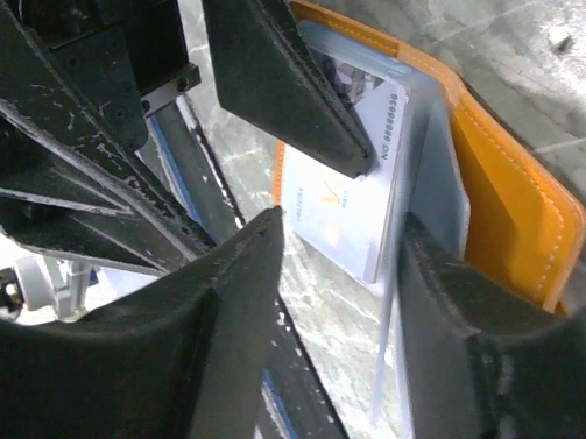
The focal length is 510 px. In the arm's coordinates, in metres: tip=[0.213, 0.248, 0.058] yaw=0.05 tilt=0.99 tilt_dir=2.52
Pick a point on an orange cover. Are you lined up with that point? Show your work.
Orange cover: at (527, 234)
Spot straight below the gripper: (420, 191)
Error right in the image ~ 0.044 m
Error up in the image ~ 0.003 m
Image right, in the arm's axes = (cos(yaw), sin(yaw)) = (cos(0.05), sin(0.05)) = (0.999, 0.050)
Image up, in the arm's axes = (-sin(yaw), cos(yaw)) = (-0.050, 0.999)
Move = error right * image right + error up * image up = 0.044 * (0.999, 0.050) + 0.003 * (-0.050, 0.999) = (0.044, 0.005) m
Target = tip + move = (0.213, 0.248) + (0.044, 0.005) = (0.257, 0.253) m
Length of the move = sqrt(0.044**2 + 0.005**2) = 0.044 m
Lined up (within 0.02 m)? 0.044 >= 0.02, so no
